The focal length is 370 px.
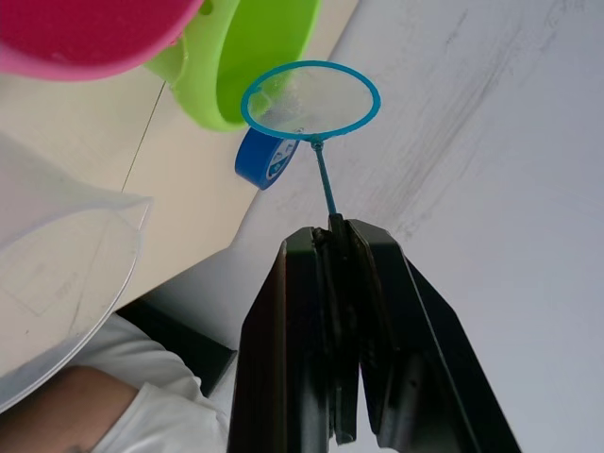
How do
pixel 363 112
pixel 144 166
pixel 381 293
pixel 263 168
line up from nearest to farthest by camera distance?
pixel 381 293
pixel 363 112
pixel 144 166
pixel 263 168

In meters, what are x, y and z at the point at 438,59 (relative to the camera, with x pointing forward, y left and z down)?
(0.635, -0.236, -0.284)

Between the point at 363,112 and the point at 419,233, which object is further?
the point at 419,233

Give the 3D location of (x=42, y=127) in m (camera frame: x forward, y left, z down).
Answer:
(0.212, 0.150, -0.056)

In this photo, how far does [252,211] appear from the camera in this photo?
782 mm

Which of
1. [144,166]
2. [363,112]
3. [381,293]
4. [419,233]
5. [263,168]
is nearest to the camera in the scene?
[381,293]

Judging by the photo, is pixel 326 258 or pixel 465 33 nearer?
pixel 326 258

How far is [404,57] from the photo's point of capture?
647 millimetres

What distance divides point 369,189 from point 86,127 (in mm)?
550

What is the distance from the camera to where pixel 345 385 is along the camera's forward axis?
6.8 centimetres

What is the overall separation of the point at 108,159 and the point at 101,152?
0.011 metres

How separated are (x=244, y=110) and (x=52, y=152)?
13.3 centimetres

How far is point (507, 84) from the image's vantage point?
0.619 m

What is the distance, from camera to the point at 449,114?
2.140 feet

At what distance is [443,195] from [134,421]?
648 millimetres

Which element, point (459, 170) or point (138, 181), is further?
point (459, 170)

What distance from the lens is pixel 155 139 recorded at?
320 millimetres

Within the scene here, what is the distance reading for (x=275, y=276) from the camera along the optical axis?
7.0 centimetres

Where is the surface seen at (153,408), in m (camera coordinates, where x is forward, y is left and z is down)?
(0.596, 0.242, 0.301)

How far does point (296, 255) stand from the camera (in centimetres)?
7.3

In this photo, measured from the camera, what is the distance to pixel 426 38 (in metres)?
0.631

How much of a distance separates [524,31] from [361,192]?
1.229 ft

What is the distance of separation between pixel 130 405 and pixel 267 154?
0.449 metres
